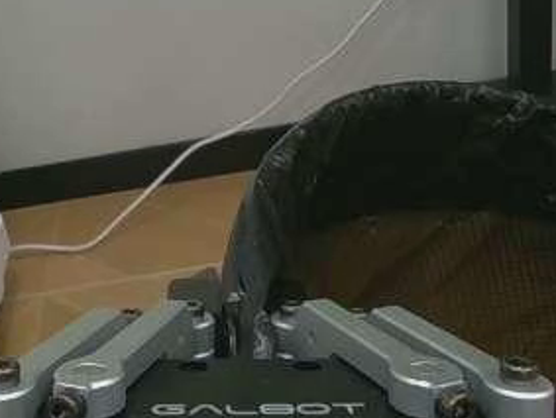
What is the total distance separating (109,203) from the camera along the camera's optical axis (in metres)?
1.085

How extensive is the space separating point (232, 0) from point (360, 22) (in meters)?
0.180

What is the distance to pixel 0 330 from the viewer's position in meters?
0.857

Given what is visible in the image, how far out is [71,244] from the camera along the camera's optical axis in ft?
3.285

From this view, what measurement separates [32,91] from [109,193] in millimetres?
184

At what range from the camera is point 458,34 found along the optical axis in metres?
1.096

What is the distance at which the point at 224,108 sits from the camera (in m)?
1.093

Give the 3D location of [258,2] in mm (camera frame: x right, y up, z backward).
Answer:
(-26, 279, -1029)

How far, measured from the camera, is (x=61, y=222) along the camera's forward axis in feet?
3.438

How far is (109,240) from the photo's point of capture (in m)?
1.003

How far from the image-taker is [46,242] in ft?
3.320

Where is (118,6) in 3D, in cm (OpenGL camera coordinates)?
(-21.3, 27.0, -99.9)

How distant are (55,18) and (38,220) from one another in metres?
0.282

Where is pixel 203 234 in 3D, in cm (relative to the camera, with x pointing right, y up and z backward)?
(-9.6, -3.3, -99.1)

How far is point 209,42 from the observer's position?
1043 millimetres
